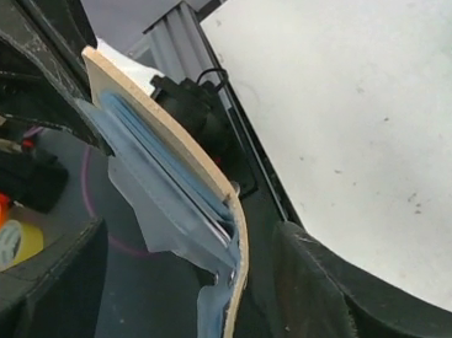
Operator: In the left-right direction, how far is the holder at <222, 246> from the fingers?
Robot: To line the gripper up with the holder at <222, 246>, it needs to move 1 centimetre right.
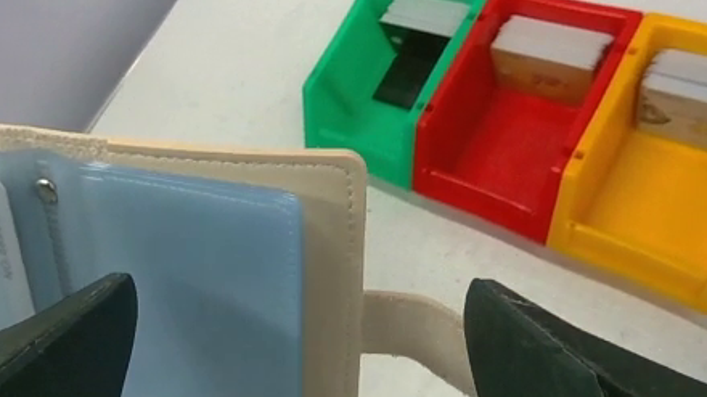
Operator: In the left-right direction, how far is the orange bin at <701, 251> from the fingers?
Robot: To line the gripper up with the orange bin at <701, 251>, it needs to move 28 centimetres right.
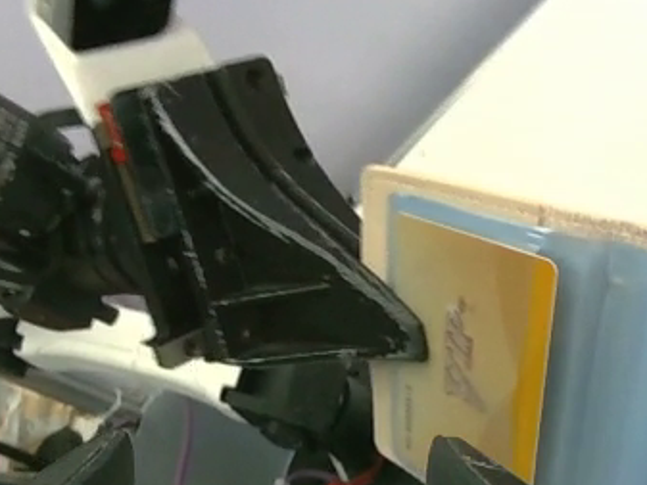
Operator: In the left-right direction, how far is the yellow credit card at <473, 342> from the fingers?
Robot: To line the gripper up with the yellow credit card at <473, 342>, it needs to move 5 centimetres right.
